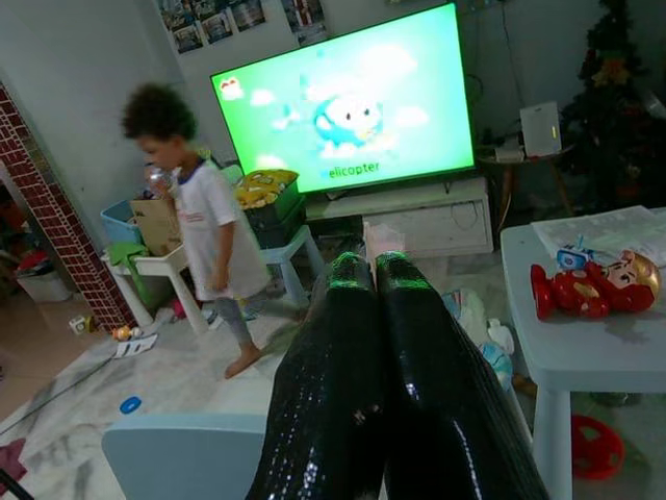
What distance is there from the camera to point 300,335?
6.9 centimetres

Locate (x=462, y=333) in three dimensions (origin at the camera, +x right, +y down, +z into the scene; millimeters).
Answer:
(21, 14, 67)

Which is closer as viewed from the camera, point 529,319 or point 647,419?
point 529,319

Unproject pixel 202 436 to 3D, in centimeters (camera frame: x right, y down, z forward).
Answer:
(-14.1, 21.2, 46.2)

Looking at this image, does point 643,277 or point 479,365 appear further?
point 643,277

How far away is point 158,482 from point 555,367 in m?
0.573

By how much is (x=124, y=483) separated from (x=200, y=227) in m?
0.797

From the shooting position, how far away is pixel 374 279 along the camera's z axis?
8.6 centimetres

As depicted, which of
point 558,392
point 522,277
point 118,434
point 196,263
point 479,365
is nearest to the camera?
point 479,365

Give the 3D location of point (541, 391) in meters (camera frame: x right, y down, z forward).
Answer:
(0.335, 0.237, 0.671)

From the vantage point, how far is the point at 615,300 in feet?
2.207

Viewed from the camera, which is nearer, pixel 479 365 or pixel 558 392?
pixel 479 365

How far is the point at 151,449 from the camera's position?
1.655 feet

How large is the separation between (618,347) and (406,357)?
2.374 feet

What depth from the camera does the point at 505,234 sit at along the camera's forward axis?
1023 millimetres

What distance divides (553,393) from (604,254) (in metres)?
0.259

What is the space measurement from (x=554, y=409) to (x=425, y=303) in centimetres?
73.7

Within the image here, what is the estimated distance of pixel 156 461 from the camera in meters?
0.510

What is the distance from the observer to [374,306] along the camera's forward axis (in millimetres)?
72

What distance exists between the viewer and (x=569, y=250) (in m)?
0.764

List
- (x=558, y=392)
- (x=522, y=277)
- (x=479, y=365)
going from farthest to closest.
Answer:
(x=522, y=277) > (x=558, y=392) > (x=479, y=365)

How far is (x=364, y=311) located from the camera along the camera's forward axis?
6.9 cm

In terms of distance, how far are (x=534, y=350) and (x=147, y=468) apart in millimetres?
582
